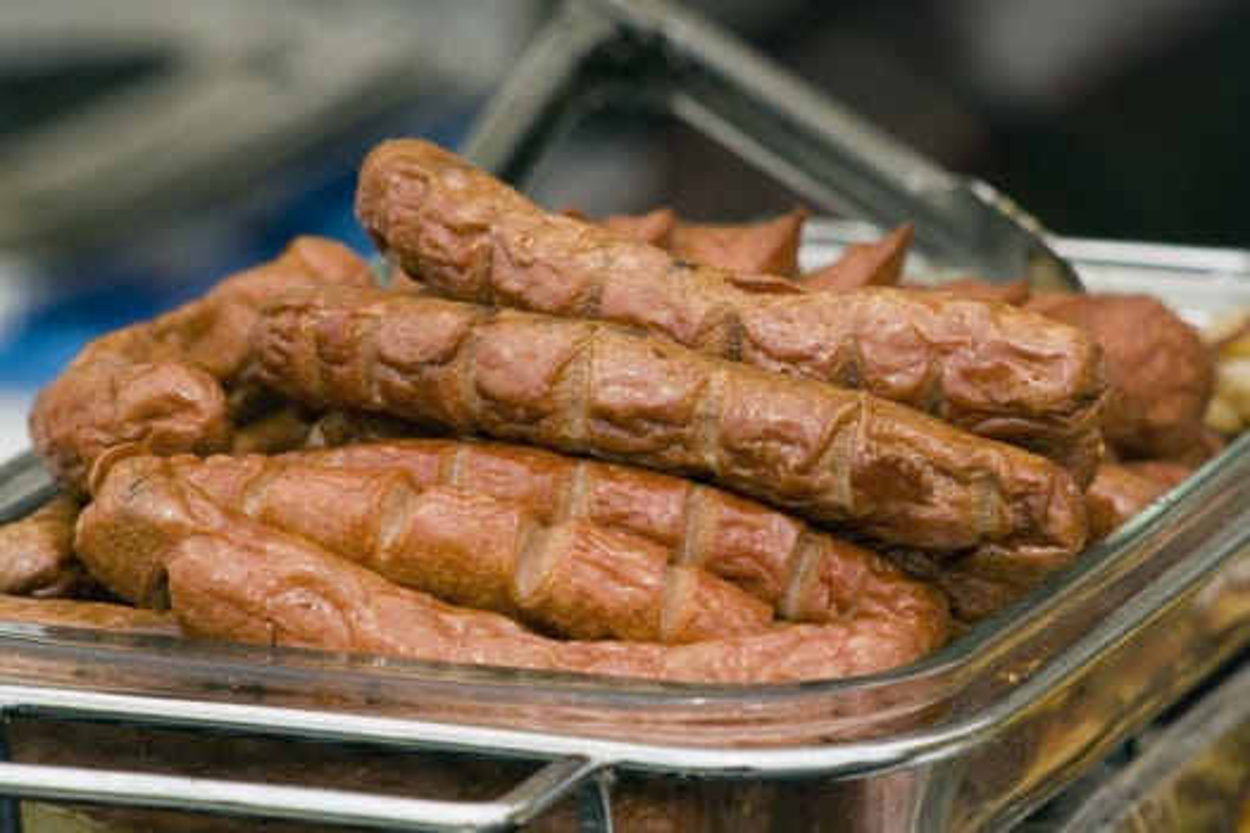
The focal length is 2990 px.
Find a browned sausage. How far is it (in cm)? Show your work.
Position in the image: (415, 622)
Endpoints: (79, 543), (929, 650)
Apparent span = √((929 − 79)² + (650 − 543)²) = 857 px
Real span ≈ 15.5 cm
Distance = focal length × real span / apparent span = 2990 × 15.5 / 857 = 54.1 cm
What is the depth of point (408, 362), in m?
0.577
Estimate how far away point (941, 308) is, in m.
0.569
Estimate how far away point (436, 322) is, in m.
0.577
